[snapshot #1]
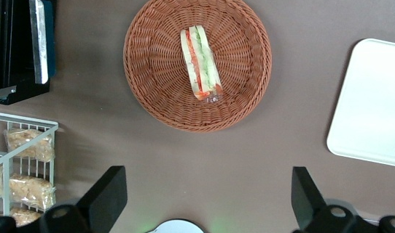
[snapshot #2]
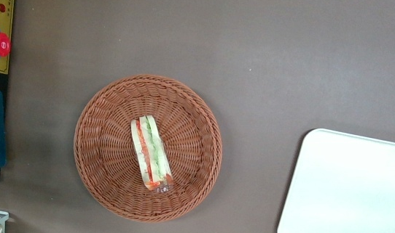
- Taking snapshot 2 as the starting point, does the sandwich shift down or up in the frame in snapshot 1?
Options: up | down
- up
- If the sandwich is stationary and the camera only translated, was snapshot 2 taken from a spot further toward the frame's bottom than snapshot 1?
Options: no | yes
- no
